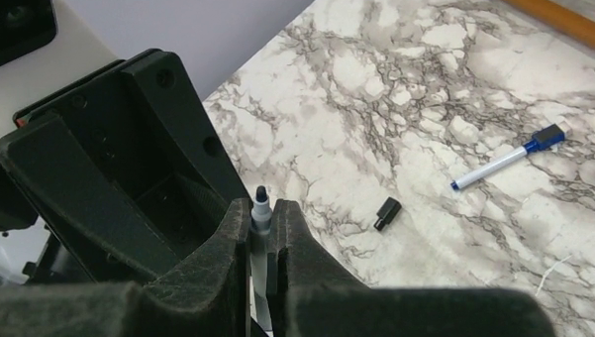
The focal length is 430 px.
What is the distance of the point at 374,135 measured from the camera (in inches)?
19.36

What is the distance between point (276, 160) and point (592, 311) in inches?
14.00

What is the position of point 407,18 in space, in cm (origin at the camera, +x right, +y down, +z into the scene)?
(14.7, -20.1, 56.9)

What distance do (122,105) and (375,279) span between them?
307 mm

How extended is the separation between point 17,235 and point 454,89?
47.4 cm

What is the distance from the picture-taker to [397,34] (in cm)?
56.1

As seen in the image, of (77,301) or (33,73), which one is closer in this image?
(77,301)

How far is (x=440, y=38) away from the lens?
520mm

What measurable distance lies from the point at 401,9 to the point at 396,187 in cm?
28.1

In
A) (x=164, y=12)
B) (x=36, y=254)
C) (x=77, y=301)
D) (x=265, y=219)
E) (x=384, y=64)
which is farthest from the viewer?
(x=164, y=12)

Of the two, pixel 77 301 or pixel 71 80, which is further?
pixel 71 80

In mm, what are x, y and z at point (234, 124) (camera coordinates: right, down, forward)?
(-94, -66, 635)

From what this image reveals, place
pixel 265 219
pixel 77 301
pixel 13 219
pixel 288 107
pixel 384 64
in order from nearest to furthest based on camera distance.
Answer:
pixel 77 301 < pixel 265 219 < pixel 13 219 < pixel 384 64 < pixel 288 107

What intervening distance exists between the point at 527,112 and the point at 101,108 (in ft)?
1.284

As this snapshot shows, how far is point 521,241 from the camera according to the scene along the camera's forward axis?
0.357 metres

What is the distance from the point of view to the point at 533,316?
3.4 cm

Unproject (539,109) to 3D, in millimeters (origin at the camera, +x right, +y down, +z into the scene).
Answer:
(229, -56, 409)

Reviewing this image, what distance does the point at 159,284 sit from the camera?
3.01 inches

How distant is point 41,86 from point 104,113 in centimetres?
2.4

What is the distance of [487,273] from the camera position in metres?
0.358

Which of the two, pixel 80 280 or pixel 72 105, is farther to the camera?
pixel 80 280

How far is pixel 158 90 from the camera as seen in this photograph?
6.28 inches

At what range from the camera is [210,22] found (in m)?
0.690
